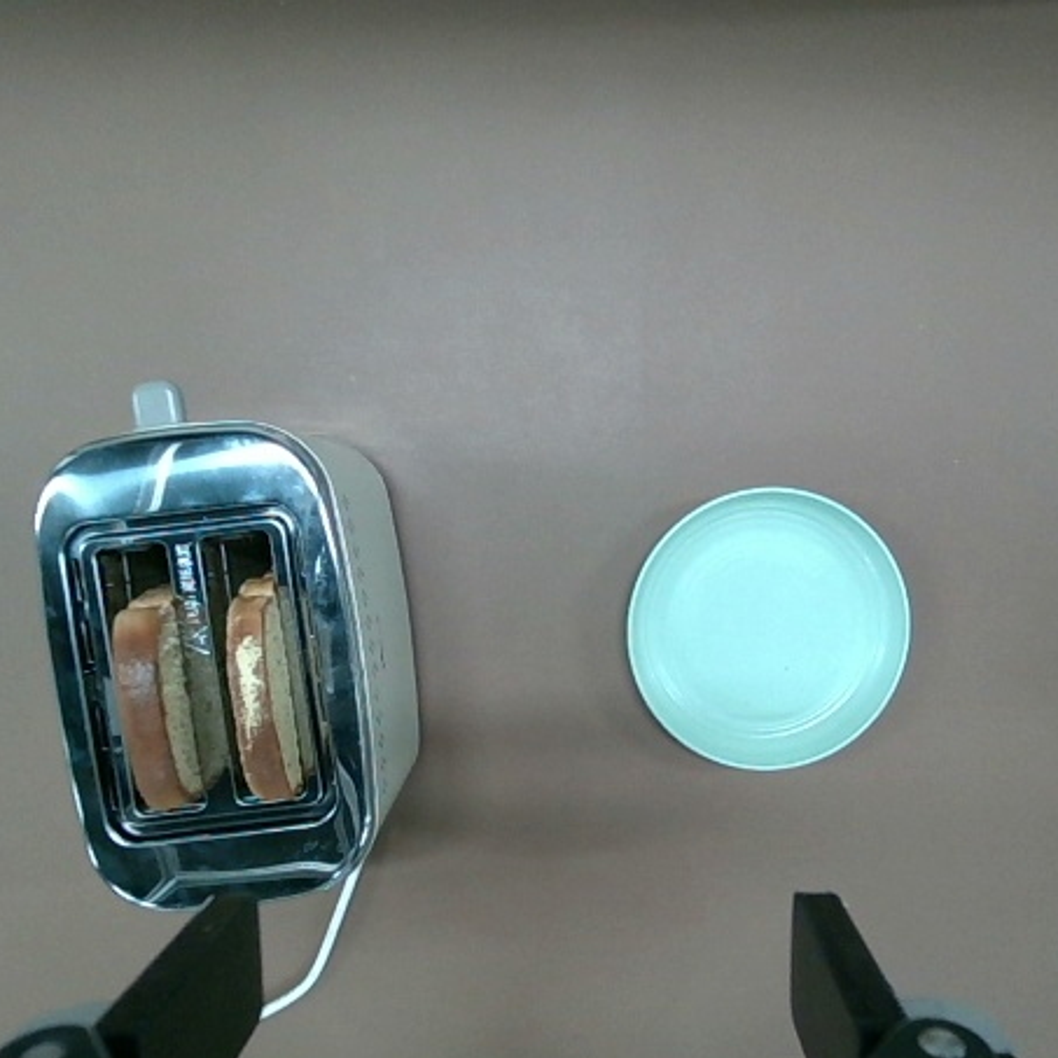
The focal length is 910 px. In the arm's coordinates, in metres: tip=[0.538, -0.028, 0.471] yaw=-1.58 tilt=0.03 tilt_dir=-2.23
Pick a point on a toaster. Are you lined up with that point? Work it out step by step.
Toaster: pixel (183, 507)
Spot straight below the gripper: (554, 585)
Offset right in the picture ≈ -0.179 m
Offset up in the picture ≈ 0.066 m
Picture right, in the arm's axes = (cos(yaw), sin(yaw)) = (cos(-1.58), sin(-1.58)) = (-0.009, -1.000)
Picture up, in the arm's axes = (-sin(yaw), cos(yaw)) = (1.000, -0.009)
Move = offset right × picture right + offset up × picture up = -0.179 × (-0.009, -1.000) + 0.066 × (1.000, -0.009) = (0.068, 0.178) m
New position = tip + move = (0.538, -0.028) + (0.068, 0.178) = (0.606, 0.150) m
Length of the move = √(0.068² + 0.178²) = 0.191 m
Lined up (within 0.02 m)? 0.191 ≥ 0.02, so no
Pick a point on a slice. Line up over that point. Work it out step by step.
Slice: pixel (155, 718)
Spot straight below the gripper: (554, 585)
Offset right in the picture ≈ -0.182 m
Offset up in the picture ≈ -0.029 m
Picture right, in the arm's axes = (cos(yaw), sin(yaw)) = (cos(-1.58), sin(-1.58)) = (-0.009, -1.000)
Picture up, in the arm's axes = (-sin(yaw), cos(yaw)) = (1.000, -0.009)
Move = offset right × picture right + offset up × picture up = -0.182 × (-0.009, -1.000) + (-0.029) × (1.000, -0.009) = (-0.027, 0.182) m
New position = tip + move = (0.538, -0.028) + (-0.027, 0.182) = (0.511, 0.154) m
Length of the move = √((-0.027)² + 0.182²) = 0.184 m
Lined up to begin with (within 0.02 m)? 0.184 ≥ 0.02, so no
